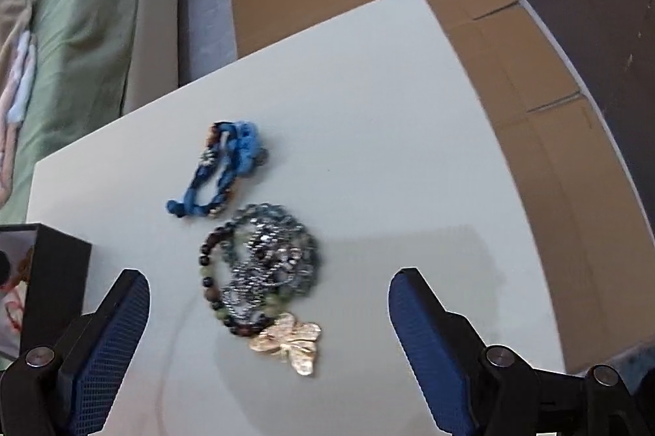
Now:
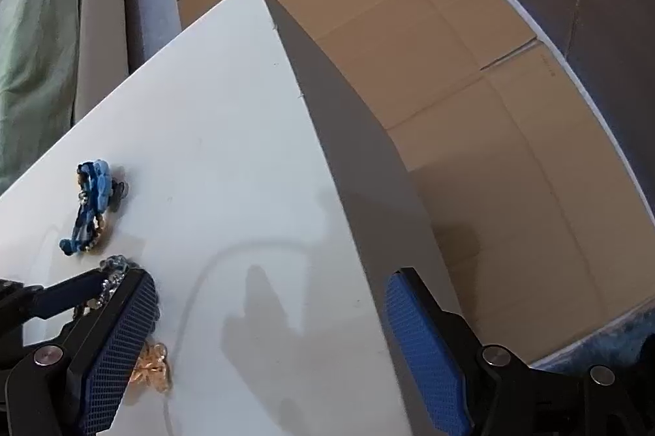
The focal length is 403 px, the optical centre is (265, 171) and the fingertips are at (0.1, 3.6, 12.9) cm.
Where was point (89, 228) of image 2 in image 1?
[221, 190]
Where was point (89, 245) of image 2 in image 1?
[216, 208]
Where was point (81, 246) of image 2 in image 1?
[202, 208]
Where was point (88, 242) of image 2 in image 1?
[215, 205]
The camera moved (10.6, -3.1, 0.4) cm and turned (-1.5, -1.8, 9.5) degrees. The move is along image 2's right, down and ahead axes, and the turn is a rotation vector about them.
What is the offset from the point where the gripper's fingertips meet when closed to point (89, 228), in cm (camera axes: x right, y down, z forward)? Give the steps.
Match in image 1: (221, 190)
Lens distortion: too large to triangulate
Depth ~ 26.5 cm
Right of the camera ~ -12.5 cm
Down from the camera ~ 4.0 cm
From the fingertips = (right, down, depth) - fingertips = (-12.5, 4.0, 26.5) - (0.1, 3.6, 12.9) = (-12.6, 0.4, 13.6) cm
Between the fingers? no
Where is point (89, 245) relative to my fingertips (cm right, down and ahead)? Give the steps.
Match in image 1: (216, 208)
Lens distortion: too large to triangulate
Depth ~ 27.0 cm
Right of the camera ~ -12.8 cm
Down from the camera ~ 5.4 cm
From the fingertips = (right, down, depth) - fingertips = (-12.8, 5.4, 27.0) - (0.1, 3.6, 12.9) = (-12.9, 1.8, 14.1) cm
Between the fingers? no
